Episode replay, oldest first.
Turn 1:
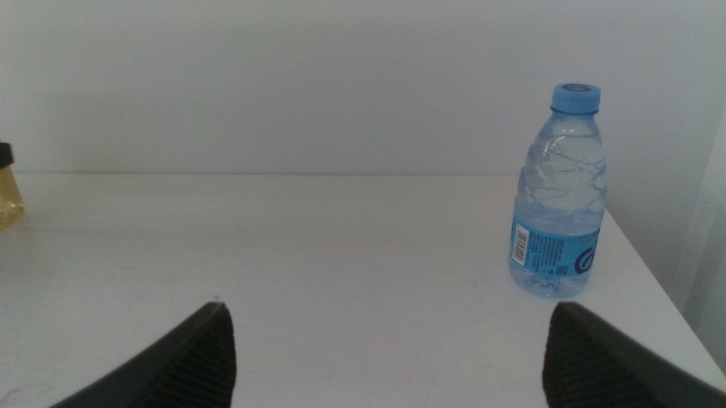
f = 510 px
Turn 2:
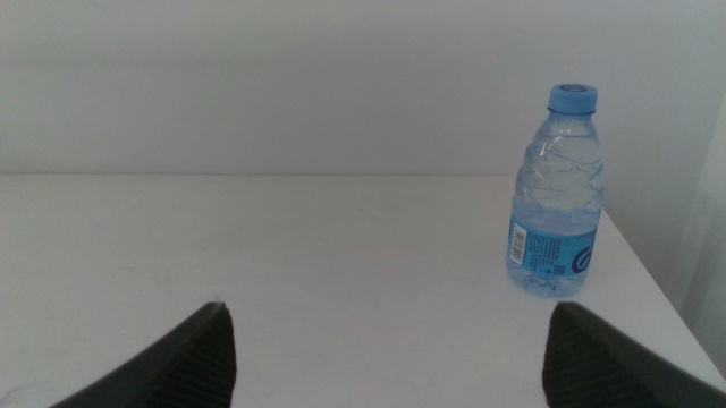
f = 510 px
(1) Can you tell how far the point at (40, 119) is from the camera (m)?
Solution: 0.66 m.
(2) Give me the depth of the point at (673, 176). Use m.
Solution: 0.63 m.
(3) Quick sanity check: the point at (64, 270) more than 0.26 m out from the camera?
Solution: Yes.
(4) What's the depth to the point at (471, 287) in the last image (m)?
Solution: 0.44 m.
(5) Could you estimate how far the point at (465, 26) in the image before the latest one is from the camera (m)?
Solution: 0.56 m.
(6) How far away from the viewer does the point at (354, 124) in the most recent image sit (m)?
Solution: 0.63 m.
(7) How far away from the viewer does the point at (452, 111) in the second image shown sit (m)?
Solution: 0.61 m.
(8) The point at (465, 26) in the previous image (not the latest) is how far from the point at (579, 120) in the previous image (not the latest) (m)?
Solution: 0.25 m.
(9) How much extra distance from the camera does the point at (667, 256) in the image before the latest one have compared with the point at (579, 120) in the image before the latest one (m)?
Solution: 0.32 m.
